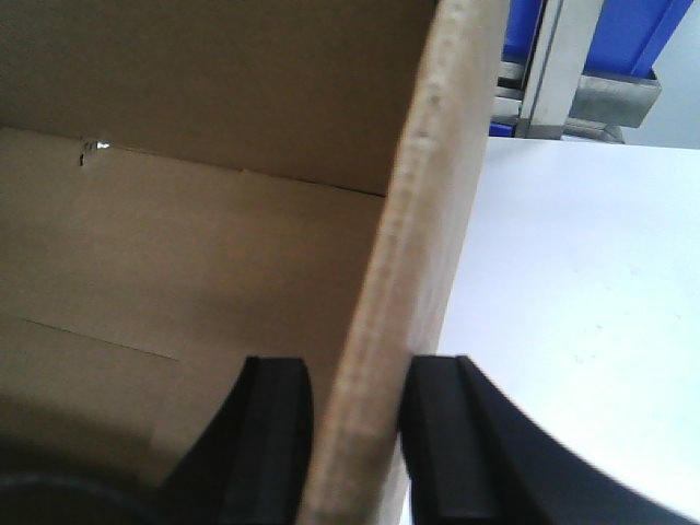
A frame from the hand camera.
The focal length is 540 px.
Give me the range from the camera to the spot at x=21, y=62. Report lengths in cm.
29.2
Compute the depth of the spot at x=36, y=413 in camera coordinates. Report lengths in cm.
32.3
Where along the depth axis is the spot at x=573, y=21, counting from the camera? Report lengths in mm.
667
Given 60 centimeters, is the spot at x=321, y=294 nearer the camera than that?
yes
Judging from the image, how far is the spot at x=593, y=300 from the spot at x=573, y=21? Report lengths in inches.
13.6
